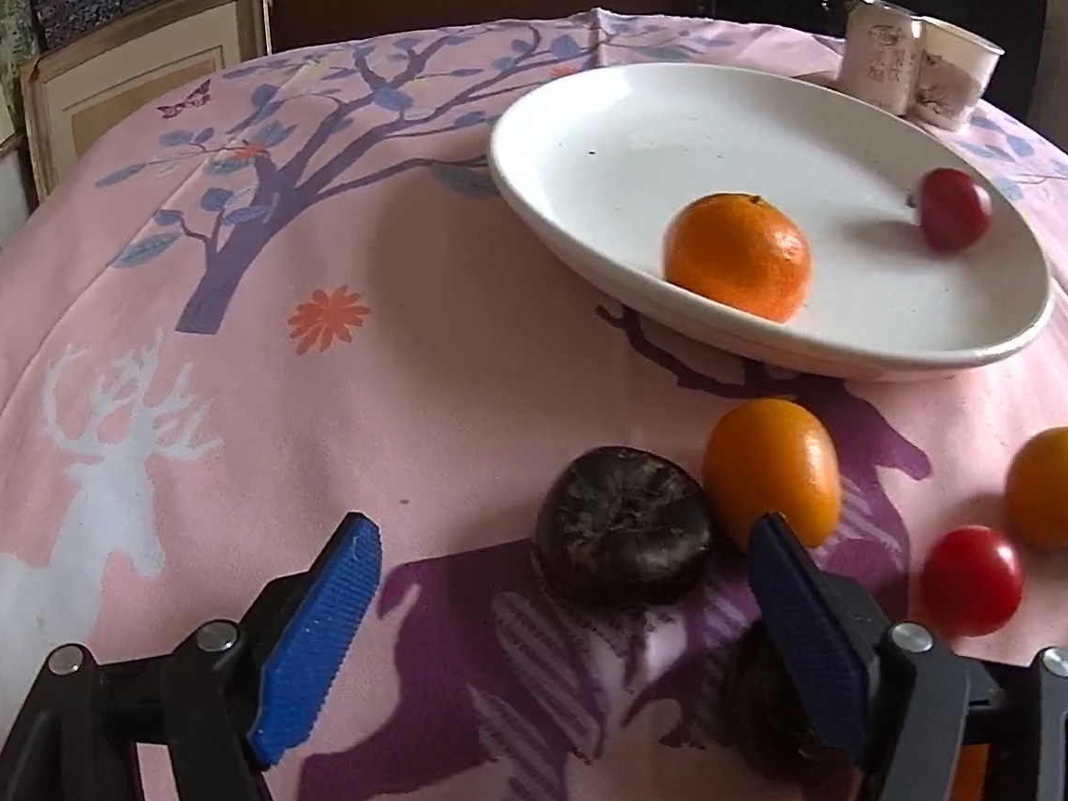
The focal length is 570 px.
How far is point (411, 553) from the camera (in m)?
0.14
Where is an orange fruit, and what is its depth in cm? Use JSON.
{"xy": [773, 472], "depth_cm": 11.9}
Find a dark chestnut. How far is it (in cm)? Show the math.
Position in the image: (626, 526)
Endpoints: (536, 527), (713, 527)
Span in pixels = 713 - 536 = 177 px
Physical span ≈ 4.0 cm
Depth = focal length · physical span / span in pixels = 570 · 4.0 / 177 = 12.9 cm
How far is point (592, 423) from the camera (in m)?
0.17
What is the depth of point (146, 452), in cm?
15.4
